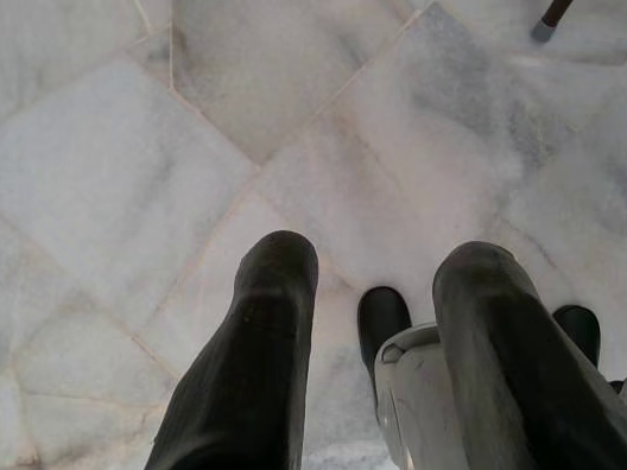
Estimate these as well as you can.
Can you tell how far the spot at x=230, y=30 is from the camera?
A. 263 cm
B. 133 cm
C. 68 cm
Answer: C.
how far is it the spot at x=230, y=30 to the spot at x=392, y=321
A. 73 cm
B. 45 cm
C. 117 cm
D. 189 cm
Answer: B.
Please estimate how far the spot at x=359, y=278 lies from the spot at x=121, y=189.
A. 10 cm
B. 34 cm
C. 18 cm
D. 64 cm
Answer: B.
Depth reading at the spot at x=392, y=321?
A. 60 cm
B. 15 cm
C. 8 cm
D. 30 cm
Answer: A.
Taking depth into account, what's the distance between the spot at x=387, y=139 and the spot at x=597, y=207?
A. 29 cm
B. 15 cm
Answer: A.
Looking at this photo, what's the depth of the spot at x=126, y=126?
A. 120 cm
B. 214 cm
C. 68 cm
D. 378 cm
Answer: C.
